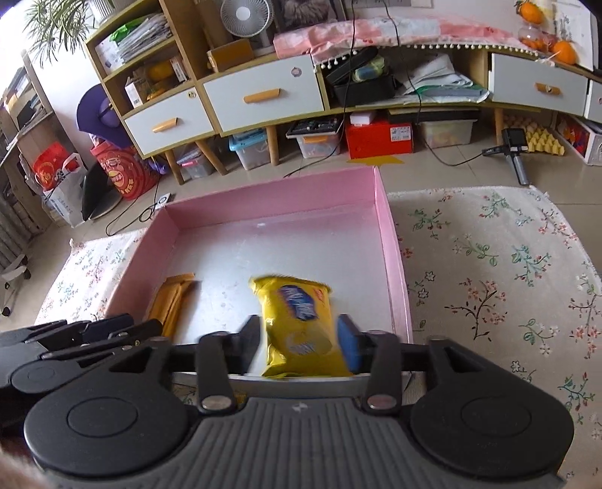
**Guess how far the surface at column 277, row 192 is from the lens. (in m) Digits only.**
0.286

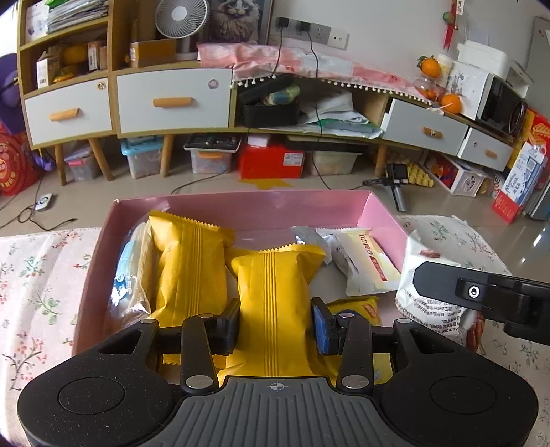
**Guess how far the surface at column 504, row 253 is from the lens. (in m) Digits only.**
0.868

